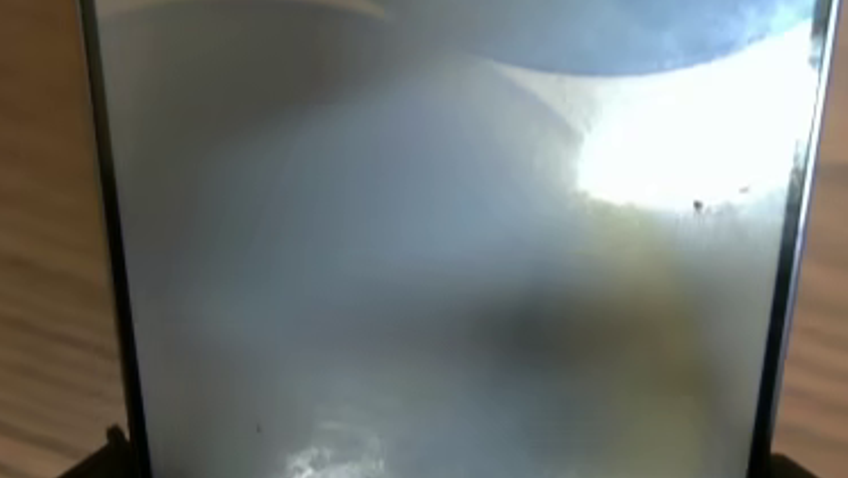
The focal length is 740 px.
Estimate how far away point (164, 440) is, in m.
0.09
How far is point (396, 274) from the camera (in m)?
0.08
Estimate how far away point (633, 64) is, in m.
0.07
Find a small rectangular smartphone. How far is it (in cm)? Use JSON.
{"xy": [460, 37], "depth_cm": 7.1}
